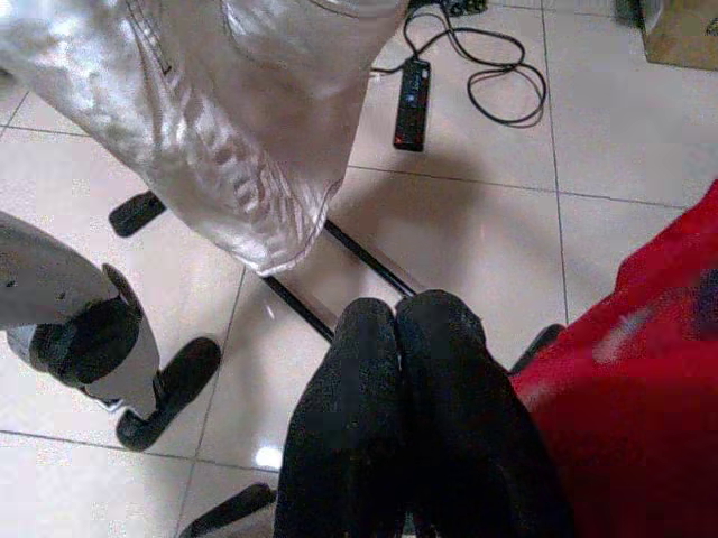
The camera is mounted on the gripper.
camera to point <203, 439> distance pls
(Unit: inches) 27.2
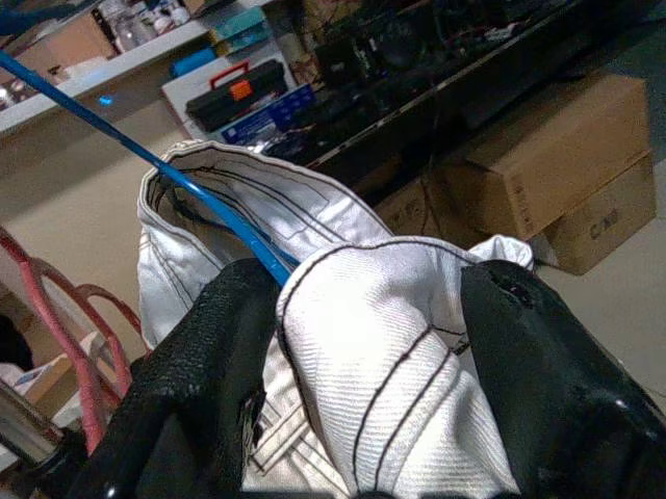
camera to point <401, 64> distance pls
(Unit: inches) 37.8
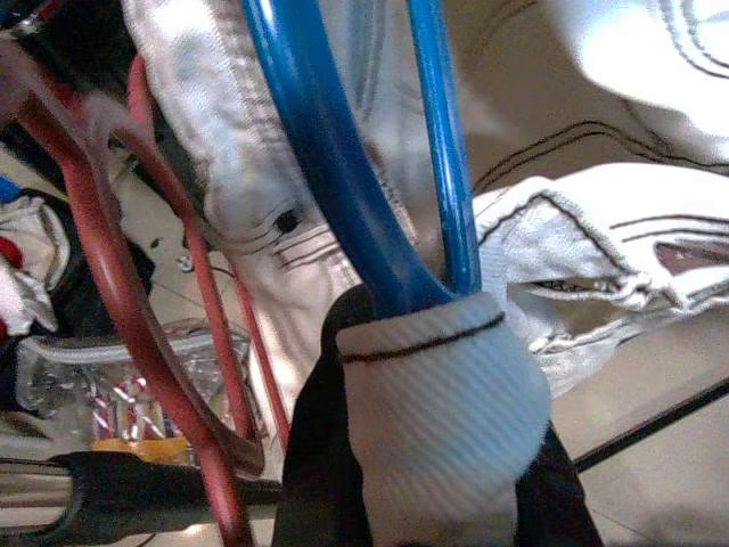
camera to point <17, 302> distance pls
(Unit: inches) 36.6
